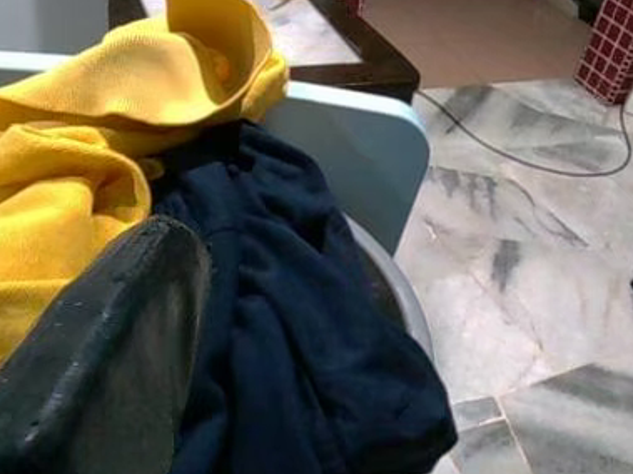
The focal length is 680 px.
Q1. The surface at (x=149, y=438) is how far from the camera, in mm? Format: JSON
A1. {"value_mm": 79}

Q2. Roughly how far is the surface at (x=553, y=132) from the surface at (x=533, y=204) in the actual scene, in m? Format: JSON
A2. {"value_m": 0.311}

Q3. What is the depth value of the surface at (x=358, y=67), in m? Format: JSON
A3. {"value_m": 0.959}

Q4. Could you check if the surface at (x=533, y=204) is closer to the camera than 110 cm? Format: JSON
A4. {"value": false}

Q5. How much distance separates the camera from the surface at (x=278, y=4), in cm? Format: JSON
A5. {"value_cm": 111.3}

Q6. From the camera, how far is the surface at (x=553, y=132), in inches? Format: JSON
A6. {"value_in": 64.1}

